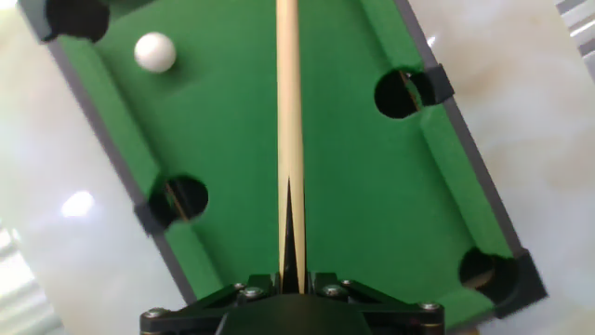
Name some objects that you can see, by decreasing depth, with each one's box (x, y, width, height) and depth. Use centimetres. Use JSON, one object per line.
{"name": "green mini pool table", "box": [20, 0, 526, 329], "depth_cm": 30.8}
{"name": "white cue ball", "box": [134, 33, 43, 41], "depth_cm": 27.6}

